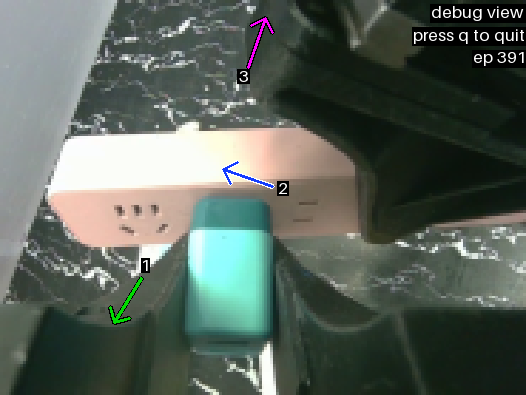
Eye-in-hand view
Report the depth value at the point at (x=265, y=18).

6.1 centimeters.

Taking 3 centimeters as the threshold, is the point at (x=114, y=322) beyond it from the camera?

Yes.

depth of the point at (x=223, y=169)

12.1 centimeters.

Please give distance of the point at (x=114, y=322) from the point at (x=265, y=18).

5.8 centimeters.

